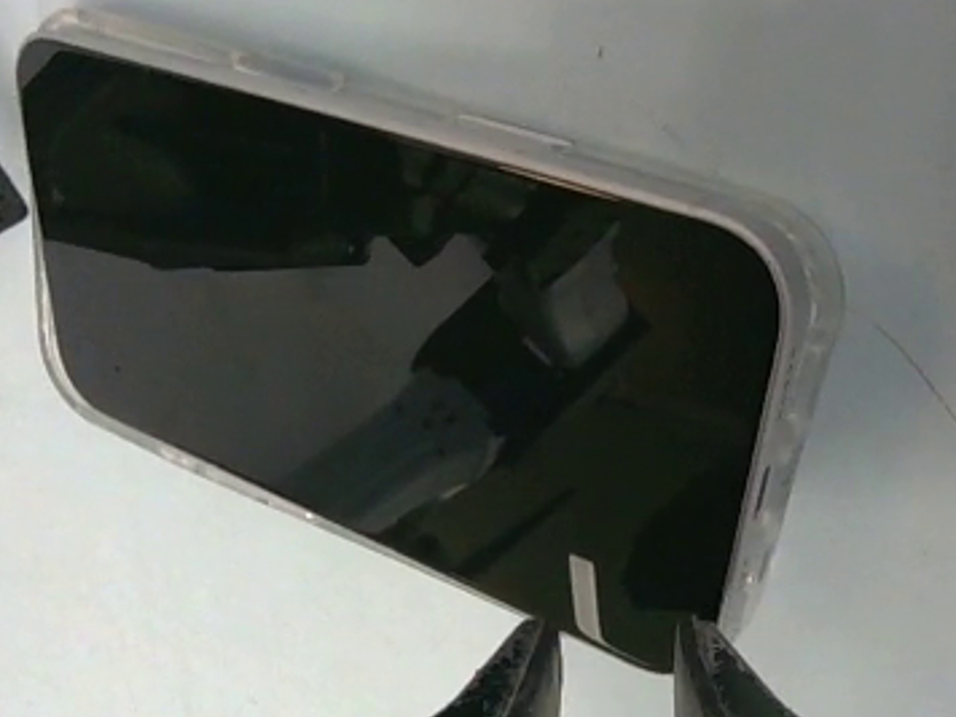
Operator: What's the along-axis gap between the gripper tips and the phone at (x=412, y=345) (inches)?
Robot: ~1.9 inches
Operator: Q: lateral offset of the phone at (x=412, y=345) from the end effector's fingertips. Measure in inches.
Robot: 1.2 inches left
